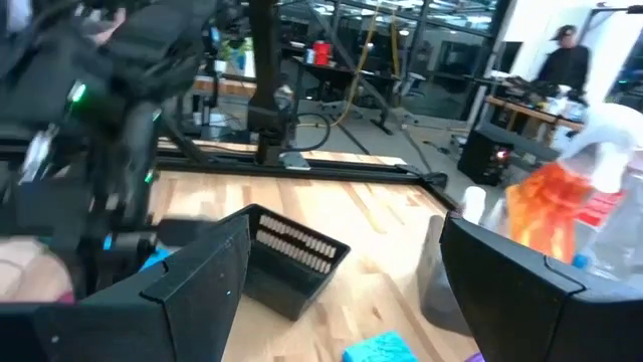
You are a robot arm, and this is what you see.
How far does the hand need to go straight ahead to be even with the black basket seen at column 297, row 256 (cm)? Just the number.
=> 27
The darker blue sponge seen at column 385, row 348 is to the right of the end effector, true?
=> Yes.
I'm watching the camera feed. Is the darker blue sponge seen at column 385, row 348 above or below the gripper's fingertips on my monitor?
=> Below.
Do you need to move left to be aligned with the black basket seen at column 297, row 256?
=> Yes.
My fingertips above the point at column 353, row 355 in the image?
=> Yes.
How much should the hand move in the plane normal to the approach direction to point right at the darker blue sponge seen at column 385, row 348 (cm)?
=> 5 to the right, 22 down
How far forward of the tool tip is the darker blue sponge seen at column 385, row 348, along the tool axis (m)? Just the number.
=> 0.15
